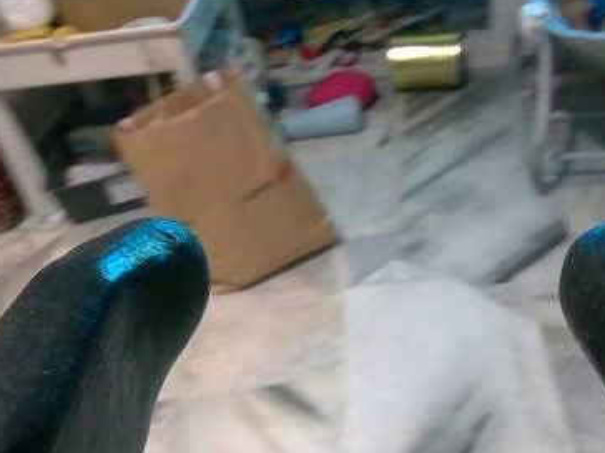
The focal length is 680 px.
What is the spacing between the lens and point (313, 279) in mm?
1225

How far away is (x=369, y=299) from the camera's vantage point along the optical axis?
1162 mm

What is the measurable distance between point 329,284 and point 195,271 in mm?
1116

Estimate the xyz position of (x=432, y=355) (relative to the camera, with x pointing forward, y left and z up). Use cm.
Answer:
(104.7, -20.3, -20.3)

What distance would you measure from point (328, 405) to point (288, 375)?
8.9 centimetres

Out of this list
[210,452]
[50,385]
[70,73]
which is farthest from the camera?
[70,73]

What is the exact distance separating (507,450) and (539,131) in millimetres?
599

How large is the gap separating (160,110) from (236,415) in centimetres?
58.1

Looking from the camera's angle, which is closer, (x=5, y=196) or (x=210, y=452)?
(x=210, y=452)

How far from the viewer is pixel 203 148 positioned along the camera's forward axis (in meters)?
1.110

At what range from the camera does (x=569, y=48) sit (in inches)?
45.38

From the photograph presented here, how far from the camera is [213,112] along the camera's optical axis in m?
1.086

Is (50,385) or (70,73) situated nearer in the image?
(50,385)

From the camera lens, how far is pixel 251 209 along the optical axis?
3.841 feet

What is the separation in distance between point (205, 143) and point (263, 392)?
0.407 m

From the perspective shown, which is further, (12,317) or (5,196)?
(5,196)

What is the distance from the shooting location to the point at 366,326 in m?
1.119

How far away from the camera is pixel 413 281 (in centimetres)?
118.0

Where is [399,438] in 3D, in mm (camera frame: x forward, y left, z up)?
(949, -137, -300)

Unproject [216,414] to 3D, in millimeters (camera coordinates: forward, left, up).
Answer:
(1035, 129, -285)

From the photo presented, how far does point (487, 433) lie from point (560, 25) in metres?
0.769

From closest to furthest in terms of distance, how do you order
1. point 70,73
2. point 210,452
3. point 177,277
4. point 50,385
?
point 50,385 < point 177,277 < point 210,452 < point 70,73

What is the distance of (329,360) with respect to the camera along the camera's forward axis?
107.3cm
